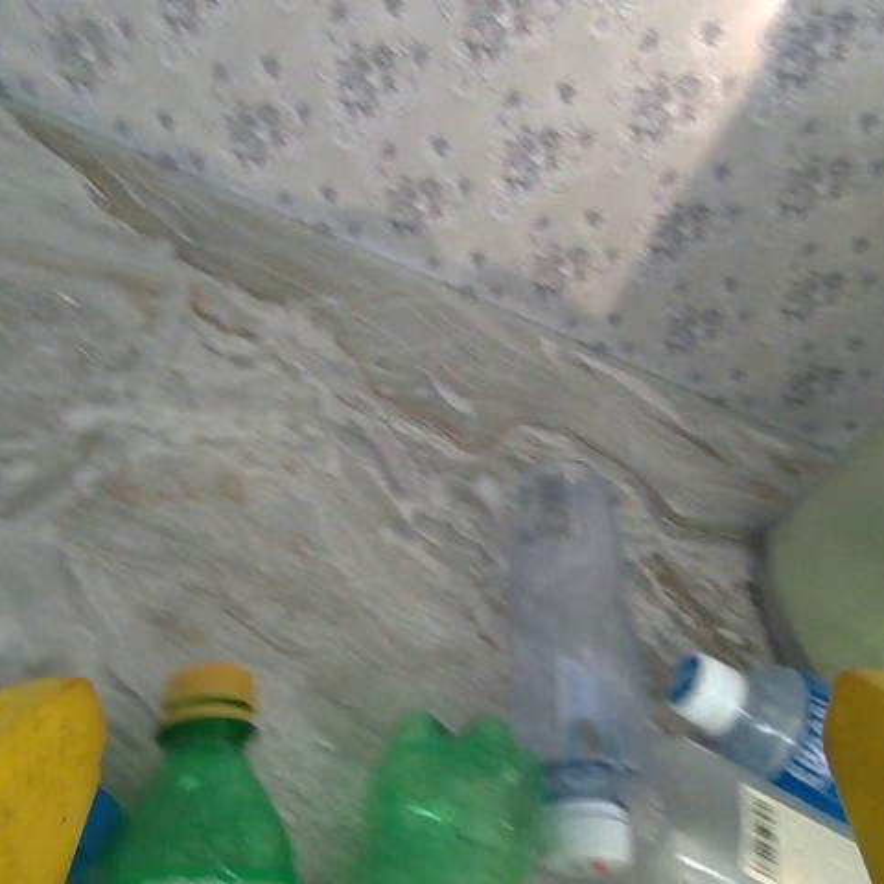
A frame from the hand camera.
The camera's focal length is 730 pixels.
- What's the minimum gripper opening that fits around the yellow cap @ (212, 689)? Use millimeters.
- 17 millimeters
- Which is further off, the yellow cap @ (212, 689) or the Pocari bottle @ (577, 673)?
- the Pocari bottle
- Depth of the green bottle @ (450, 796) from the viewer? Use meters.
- 0.226 meters
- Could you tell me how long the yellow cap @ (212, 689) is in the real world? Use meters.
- 0.027 meters
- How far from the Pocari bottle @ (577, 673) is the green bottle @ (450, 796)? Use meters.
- 0.082 meters
